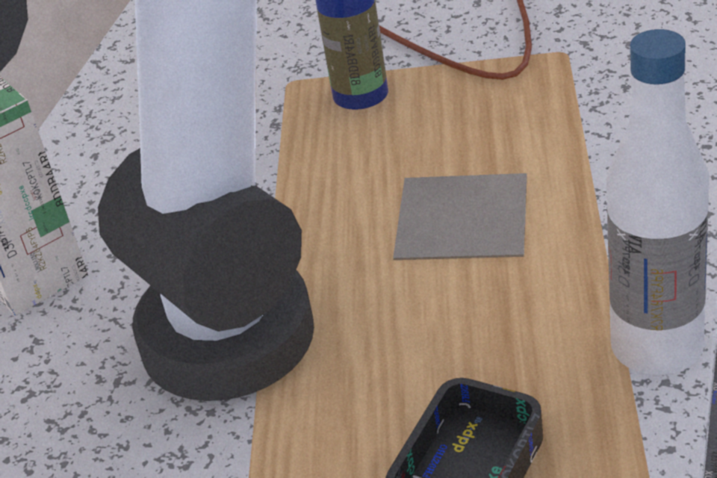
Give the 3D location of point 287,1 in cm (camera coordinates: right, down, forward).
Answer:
(-6.8, -22.6, 132.1)

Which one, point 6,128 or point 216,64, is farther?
point 6,128

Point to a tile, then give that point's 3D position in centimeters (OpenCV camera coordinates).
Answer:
(461,217), at (7.7, -1.6, 103.5)

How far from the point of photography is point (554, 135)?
3.612 ft

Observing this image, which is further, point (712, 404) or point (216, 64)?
point (712, 404)

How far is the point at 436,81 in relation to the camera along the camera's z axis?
3.878ft

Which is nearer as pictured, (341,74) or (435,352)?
(435,352)

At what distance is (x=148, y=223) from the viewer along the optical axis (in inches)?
34.31

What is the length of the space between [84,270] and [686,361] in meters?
0.45

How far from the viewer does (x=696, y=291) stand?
854 mm

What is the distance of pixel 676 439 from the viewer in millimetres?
848

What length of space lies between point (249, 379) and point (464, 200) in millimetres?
237

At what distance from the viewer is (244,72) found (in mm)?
829

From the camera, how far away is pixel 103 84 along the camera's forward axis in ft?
4.11

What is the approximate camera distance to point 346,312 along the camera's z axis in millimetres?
976

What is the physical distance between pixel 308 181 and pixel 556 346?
271mm

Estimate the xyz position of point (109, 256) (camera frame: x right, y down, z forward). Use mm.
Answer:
(-190, 13, 1061)

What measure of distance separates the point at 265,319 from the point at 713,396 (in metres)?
1.17
